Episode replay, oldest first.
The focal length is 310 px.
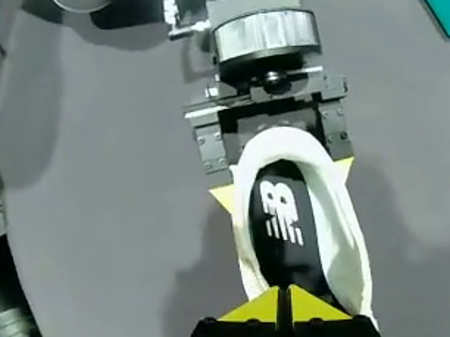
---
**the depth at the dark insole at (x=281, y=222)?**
25.0cm

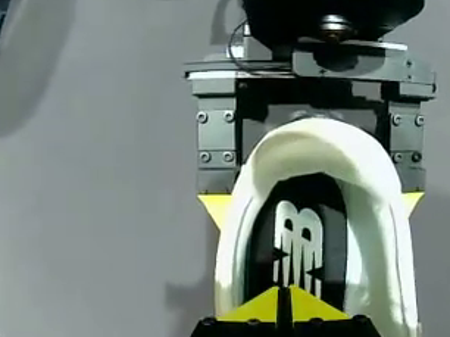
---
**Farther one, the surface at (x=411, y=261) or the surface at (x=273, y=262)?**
the surface at (x=273, y=262)

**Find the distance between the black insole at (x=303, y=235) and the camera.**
15.9cm

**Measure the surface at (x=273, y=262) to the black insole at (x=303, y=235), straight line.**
2.2cm

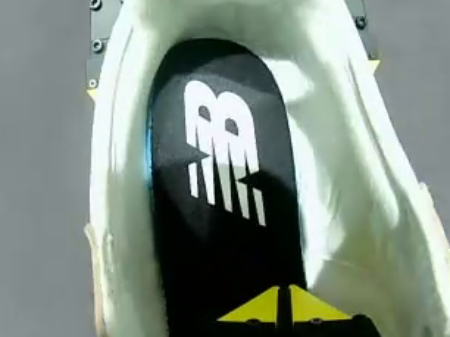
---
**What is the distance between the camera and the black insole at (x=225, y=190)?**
11.8cm

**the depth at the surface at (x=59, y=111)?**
17.8cm

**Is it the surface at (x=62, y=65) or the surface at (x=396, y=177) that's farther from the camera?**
the surface at (x=62, y=65)

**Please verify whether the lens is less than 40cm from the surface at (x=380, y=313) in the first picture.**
yes

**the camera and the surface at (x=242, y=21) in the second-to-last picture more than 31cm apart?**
no

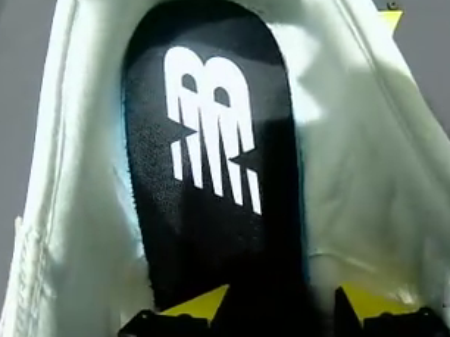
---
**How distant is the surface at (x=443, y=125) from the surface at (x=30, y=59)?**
27.1cm

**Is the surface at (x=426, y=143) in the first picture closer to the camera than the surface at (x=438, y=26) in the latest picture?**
no

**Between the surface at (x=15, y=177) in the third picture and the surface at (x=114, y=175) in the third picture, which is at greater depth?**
the surface at (x=15, y=177) in the third picture

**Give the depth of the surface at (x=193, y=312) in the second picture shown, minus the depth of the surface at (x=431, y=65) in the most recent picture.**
8.6cm

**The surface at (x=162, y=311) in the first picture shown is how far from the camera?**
29.5cm

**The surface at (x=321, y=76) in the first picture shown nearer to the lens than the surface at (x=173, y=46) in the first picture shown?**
yes

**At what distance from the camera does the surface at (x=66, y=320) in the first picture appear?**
31.1cm

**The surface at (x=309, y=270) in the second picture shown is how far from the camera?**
15.8cm

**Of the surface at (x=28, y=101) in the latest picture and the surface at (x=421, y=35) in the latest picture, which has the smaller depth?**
the surface at (x=421, y=35) in the latest picture

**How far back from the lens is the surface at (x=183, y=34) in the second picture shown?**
24.4cm

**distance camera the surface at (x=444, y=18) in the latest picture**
11.9cm

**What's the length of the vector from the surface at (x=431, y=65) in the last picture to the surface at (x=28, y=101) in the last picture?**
25.0cm

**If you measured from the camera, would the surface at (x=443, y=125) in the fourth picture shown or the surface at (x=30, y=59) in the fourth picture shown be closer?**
the surface at (x=443, y=125) in the fourth picture shown

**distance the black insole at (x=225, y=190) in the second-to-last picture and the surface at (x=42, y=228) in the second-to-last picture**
12.7cm

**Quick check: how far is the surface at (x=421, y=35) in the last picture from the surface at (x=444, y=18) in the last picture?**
2.1cm

